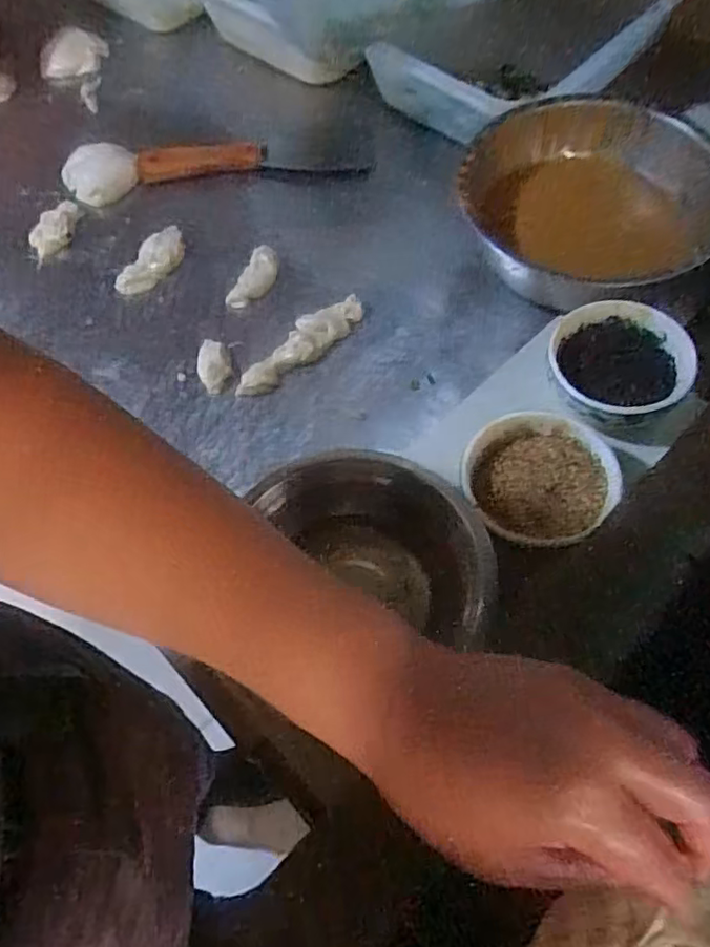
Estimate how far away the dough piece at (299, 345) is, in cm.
52.6
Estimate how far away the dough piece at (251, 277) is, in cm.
56.9
